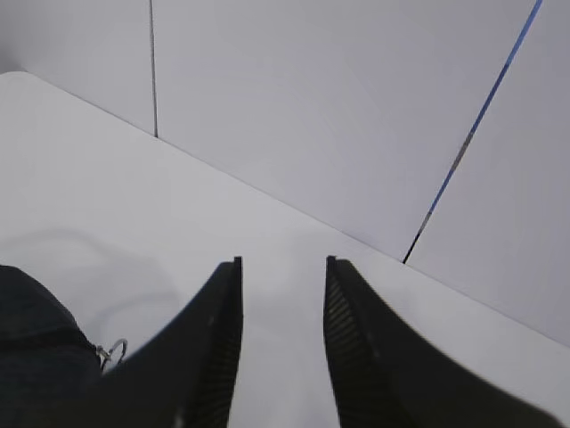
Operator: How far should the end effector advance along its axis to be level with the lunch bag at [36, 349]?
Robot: 76mm
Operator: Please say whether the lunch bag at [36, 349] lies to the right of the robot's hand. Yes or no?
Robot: no
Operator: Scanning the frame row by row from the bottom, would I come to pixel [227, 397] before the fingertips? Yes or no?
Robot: yes
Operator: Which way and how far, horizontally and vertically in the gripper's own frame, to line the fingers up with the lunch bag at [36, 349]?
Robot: left: 125mm, down: 90mm
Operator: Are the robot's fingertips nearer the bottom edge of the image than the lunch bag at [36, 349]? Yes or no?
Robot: no
